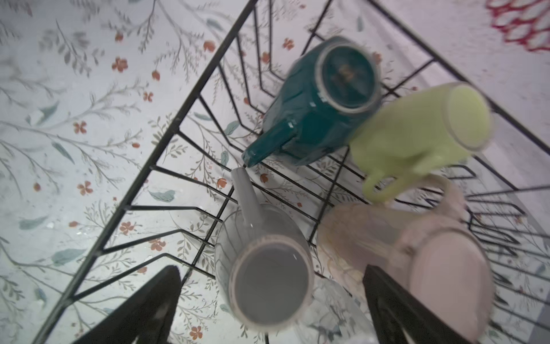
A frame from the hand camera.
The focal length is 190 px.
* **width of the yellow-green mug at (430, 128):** 7.3 cm
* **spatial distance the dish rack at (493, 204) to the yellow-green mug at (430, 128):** 31.6 cm
